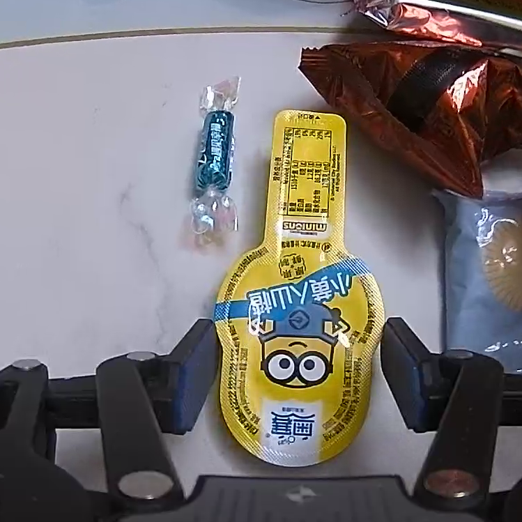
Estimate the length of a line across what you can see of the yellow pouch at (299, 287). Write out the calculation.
True size: about 4.9 cm
Edges: (227, 274), (382, 304)
Apparent size = sqrt((382 - 227)^2 + (304 - 274)^2) = 158 px
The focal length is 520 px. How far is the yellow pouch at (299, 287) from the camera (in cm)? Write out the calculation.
Depth = focal length * true size / apparent size = 520 * 4.9 / 158 = 16.1 cm
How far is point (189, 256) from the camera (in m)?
0.183
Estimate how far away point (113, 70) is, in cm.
21.5
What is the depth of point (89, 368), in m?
0.160
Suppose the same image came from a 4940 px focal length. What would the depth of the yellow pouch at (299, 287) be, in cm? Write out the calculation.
Depth = focal length * true size / apparent size = 4940 * 4.9 / 158 = 153.2 cm
